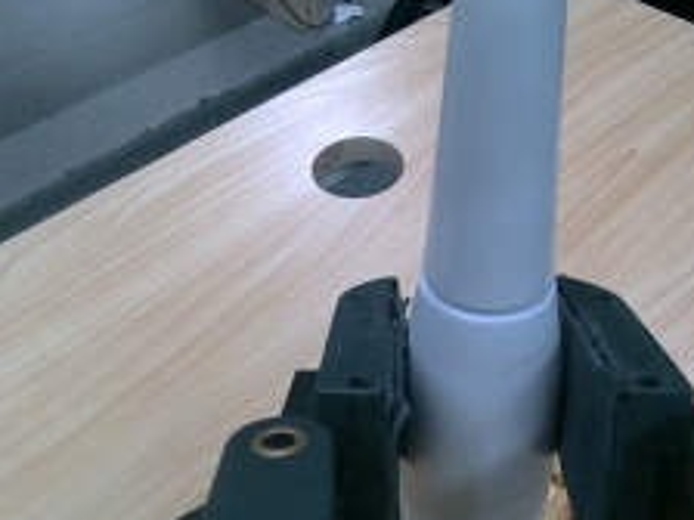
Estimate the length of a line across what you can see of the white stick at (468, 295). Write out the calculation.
True size ≈ 1.8 cm
Edges: (418, 293), (555, 300)
Size in pixels = √((555 - 418)² + (300 - 293)²) = 137 px
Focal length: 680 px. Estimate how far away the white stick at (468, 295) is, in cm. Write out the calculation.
Depth = focal length × true size / size in pixels = 680 × 1.8 / 137 = 8.9 cm
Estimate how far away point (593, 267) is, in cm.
30.8
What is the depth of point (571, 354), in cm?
9.1
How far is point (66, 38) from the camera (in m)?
1.559
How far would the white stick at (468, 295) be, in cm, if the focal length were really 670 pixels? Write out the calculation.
Depth = focal length × true size / size in pixels = 670 × 1.8 / 137 = 8.8 cm
